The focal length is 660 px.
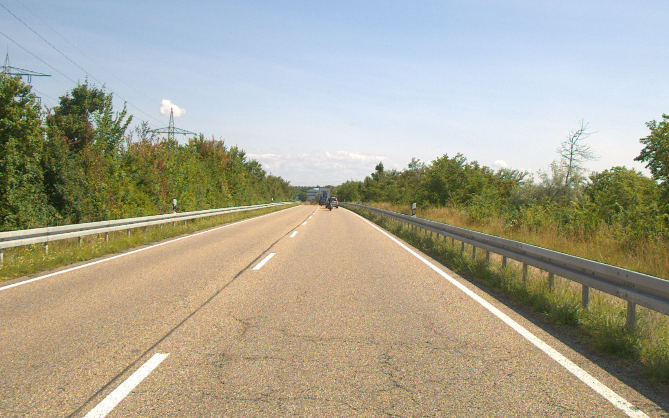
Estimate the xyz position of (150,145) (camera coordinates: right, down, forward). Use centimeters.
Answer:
(-1044, -343, 3779)

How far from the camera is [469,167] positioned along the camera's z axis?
47191 millimetres

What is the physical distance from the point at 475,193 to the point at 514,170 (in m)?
18.3

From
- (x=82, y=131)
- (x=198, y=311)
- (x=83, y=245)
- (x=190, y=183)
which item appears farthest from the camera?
(x=190, y=183)

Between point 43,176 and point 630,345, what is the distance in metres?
20.3

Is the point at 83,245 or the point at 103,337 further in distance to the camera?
the point at 83,245

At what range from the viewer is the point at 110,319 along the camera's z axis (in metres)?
8.29

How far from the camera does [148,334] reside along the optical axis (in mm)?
7409

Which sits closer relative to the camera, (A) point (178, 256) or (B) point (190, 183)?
(A) point (178, 256)

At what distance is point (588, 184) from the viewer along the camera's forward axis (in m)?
37.4

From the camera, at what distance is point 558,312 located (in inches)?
314

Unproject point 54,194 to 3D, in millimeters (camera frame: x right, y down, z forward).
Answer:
(-9819, -483, 23478)

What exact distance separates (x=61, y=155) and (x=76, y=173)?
1.65m

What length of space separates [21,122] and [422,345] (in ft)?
60.8

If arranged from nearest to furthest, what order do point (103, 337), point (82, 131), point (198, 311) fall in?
point (103, 337), point (198, 311), point (82, 131)

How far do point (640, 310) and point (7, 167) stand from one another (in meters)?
19.3

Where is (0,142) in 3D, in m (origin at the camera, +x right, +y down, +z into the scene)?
(-10.84, -2.07, 21.70)

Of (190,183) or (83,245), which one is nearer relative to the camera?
(83,245)

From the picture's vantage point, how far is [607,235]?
17.6 meters

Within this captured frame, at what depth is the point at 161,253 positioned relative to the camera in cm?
1766

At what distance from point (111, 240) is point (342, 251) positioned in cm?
646

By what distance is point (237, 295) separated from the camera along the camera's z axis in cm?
1031

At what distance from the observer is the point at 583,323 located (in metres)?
7.60
